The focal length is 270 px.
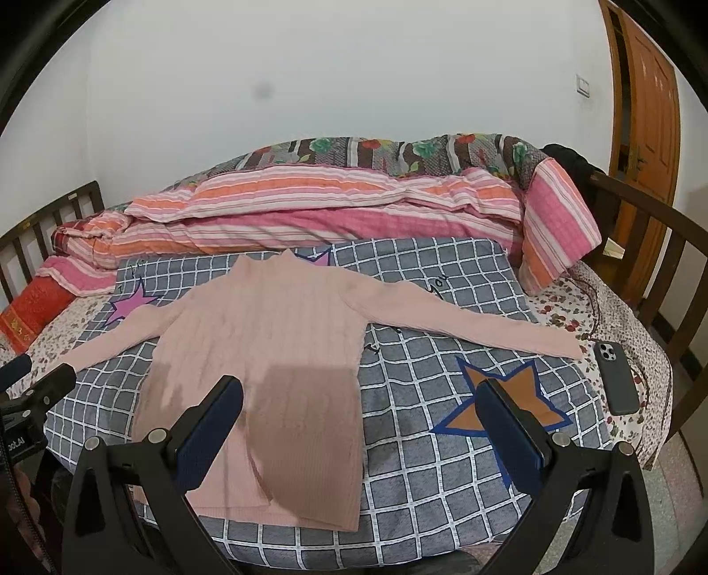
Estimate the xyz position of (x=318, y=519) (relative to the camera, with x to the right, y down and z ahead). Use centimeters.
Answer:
(-4.2, 22.2, 21.2)

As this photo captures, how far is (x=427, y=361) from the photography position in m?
0.362

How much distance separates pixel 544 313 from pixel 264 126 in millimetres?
871

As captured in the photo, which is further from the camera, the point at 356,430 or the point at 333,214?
the point at 333,214

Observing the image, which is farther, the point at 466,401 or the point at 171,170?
the point at 171,170

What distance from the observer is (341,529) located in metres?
0.206

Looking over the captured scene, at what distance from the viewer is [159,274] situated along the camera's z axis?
21.60 inches

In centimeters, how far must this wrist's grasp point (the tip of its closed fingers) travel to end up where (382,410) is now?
19.4

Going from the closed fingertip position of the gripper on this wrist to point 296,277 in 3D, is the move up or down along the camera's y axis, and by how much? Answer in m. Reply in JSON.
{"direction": "up", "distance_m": 0.085}

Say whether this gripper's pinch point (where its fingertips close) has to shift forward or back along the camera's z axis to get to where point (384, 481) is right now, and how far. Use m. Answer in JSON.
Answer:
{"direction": "forward", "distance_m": 0.112}

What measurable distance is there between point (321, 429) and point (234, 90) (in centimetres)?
92.3

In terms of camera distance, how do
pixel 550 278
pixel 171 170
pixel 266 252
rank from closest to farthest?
pixel 550 278
pixel 266 252
pixel 171 170

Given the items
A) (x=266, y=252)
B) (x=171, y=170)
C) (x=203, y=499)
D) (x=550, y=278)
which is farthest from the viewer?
(x=171, y=170)

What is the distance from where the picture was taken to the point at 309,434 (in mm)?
272

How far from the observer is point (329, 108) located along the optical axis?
0.625m

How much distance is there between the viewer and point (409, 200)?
0.575 metres

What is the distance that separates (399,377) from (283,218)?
42.4 cm

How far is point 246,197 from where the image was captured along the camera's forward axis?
556 mm

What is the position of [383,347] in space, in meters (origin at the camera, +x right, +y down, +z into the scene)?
(0.035, 0.065, 0.388)

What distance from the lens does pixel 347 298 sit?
0.486 metres

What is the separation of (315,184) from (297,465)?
54.7 centimetres

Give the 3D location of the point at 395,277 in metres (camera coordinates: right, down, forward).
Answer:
(0.070, -0.046, 0.530)

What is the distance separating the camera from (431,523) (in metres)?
0.207

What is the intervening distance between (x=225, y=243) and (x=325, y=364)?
42.1 centimetres

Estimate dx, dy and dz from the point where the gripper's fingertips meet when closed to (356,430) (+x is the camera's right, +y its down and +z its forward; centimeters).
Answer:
(-0.4, 10.3, 14.5)

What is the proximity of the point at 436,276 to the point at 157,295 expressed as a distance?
2.096ft

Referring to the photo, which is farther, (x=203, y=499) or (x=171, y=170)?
(x=171, y=170)
